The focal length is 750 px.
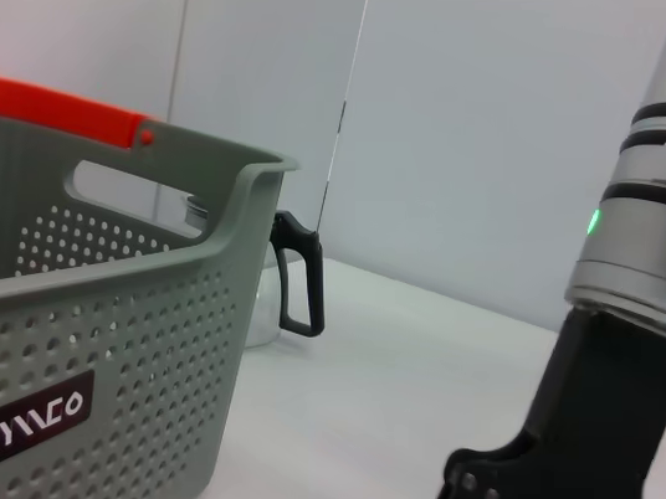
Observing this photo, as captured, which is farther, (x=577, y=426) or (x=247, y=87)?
(x=247, y=87)

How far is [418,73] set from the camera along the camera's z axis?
96.5 cm

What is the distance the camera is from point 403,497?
18.78 inches

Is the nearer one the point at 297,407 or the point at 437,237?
the point at 297,407

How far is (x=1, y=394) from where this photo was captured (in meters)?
0.25

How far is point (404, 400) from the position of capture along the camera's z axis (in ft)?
2.05

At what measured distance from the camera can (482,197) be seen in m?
0.95

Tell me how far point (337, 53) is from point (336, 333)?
1.254 ft

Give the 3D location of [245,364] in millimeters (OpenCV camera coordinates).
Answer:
(-72, 95, 623)

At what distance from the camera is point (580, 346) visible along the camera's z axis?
0.31 meters

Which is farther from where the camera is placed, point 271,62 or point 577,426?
point 271,62

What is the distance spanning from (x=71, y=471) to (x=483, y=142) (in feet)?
2.44

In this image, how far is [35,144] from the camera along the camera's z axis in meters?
0.49

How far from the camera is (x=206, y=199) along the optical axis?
1.456 feet

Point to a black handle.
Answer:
(291,276)

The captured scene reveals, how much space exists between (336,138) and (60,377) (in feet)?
2.55

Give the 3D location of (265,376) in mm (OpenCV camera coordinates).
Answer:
(-54, 102, 606)

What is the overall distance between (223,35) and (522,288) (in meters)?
0.48
